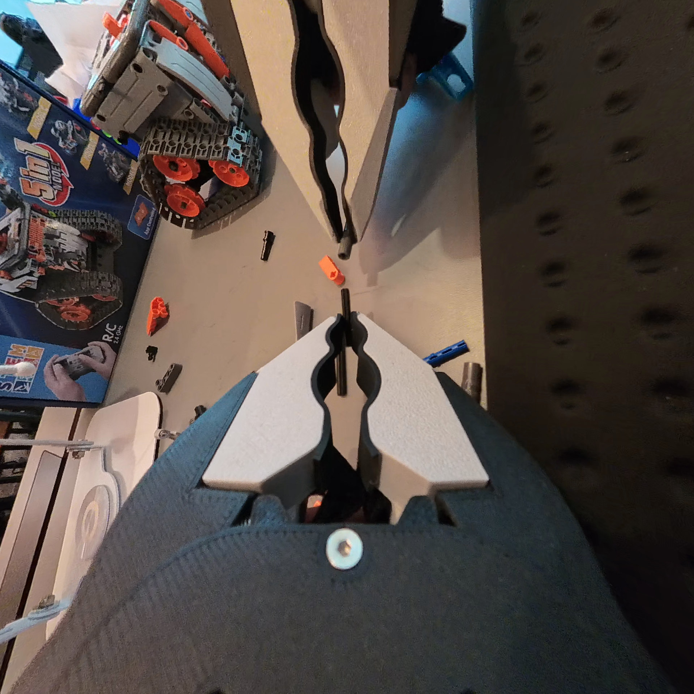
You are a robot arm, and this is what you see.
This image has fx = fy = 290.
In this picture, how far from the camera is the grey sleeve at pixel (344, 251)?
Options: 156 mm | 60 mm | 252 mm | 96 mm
156 mm
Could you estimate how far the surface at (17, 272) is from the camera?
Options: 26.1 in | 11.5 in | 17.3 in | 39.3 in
11.5 in
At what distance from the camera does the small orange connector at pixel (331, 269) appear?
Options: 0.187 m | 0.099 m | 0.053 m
0.187 m
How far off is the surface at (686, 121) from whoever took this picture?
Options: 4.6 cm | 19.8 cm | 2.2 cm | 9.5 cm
9.5 cm
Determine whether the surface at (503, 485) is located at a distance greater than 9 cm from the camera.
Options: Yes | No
No
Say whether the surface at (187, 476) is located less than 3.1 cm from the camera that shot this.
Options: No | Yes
No
